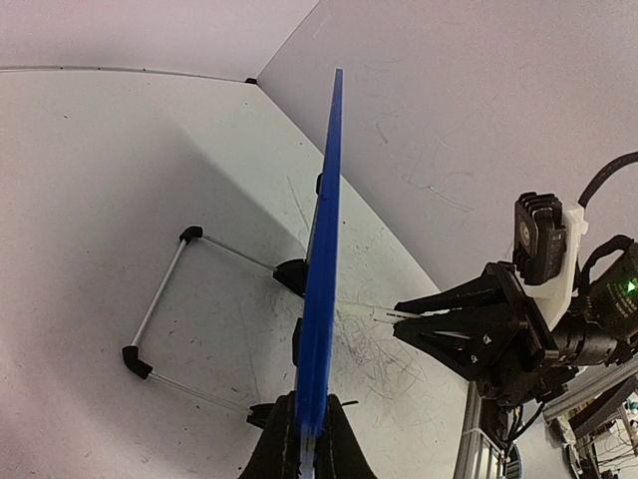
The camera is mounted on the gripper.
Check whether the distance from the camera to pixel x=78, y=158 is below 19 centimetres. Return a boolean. False
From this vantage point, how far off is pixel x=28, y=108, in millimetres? About 260 millimetres.
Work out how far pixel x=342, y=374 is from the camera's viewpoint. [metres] Depth: 0.33 metres.
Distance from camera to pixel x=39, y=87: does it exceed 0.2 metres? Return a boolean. True
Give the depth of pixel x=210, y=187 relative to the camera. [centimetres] Somewhere near 38 centimetres.
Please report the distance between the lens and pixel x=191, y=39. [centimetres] Around 50 centimetres.
